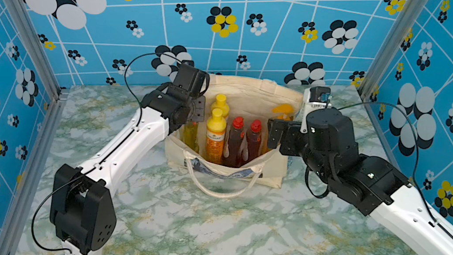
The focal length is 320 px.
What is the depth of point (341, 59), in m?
1.160
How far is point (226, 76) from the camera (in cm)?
85.8
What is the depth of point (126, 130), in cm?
57.0
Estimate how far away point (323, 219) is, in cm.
91.4
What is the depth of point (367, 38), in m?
1.085
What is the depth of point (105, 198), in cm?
47.8
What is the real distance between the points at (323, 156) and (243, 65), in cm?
70.8
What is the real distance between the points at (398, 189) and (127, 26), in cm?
87.8
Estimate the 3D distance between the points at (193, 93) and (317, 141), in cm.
27.2
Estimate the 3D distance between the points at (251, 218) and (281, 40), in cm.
59.6
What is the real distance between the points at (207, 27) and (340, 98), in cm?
56.7
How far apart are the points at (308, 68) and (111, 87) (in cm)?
74.7
